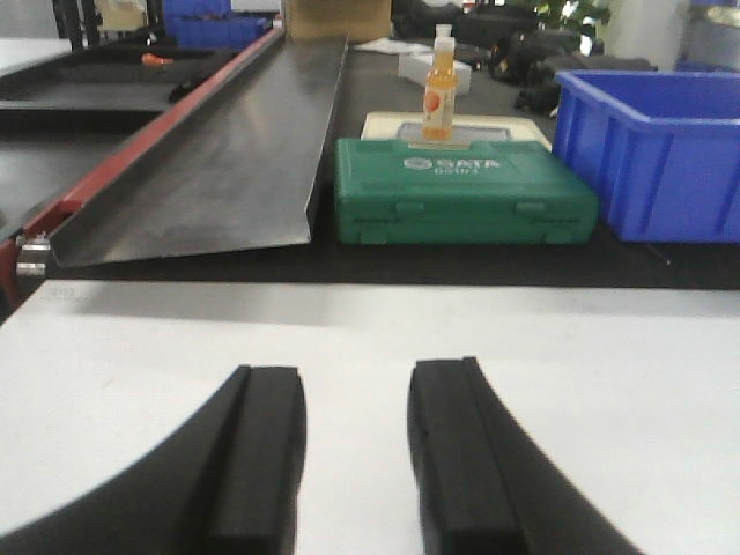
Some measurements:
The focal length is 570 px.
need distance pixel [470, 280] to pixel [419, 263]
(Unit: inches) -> 2.7 inches
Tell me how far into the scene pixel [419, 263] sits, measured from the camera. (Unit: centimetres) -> 74.2 centimetres
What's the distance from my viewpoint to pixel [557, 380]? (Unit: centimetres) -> 57.3 centimetres
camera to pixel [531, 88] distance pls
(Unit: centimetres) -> 151.6 centimetres
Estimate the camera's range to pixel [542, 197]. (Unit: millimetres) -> 727 millimetres
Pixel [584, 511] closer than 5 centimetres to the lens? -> nope
